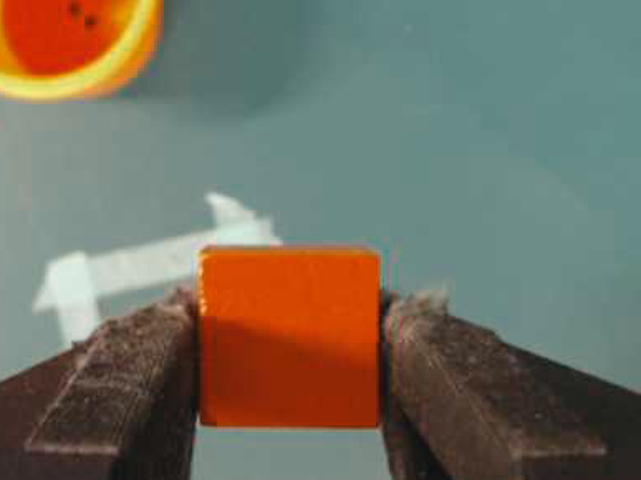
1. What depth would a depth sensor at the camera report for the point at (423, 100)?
10.9 in.
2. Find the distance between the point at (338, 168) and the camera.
10.9 in.
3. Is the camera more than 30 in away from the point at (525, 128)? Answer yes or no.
No.
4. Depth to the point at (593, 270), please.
11.1 in.
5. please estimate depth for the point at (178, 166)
10.8 in.
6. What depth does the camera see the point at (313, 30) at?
10.8 in.
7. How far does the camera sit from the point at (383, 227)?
11.0 in.
